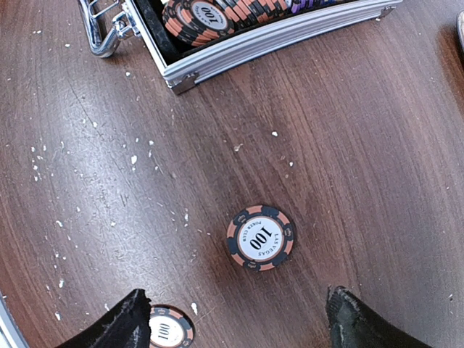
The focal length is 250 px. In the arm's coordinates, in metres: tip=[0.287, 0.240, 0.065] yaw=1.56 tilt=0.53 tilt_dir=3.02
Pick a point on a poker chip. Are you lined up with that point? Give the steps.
Poker chip: pixel (259, 232)
Where the gripper would land: (233, 269)
Gap right in the image ≈ 0.015 m
Gap up in the image ≈ 0.025 m
Image right, in the arm's axes = (cos(yaw), sin(yaw)) = (cos(1.56), sin(1.56)) = (0.011, 1.000)
Image up, in the arm's axes = (-sin(yaw), cos(yaw)) = (-1.000, 0.011)
Move = gap right × image right + gap up × image up = 0.015 × (0.011, 1.000) + 0.025 × (-1.000, 0.011) = (-0.025, 0.015) m
Target = tip + move = (0.287, 0.240) + (-0.025, 0.015) = (0.262, 0.255) m
Length of the move = √((-0.025)² + 0.015²) = 0.029 m
Lined up (within 0.02 m)? 0.029 ≥ 0.02, so no
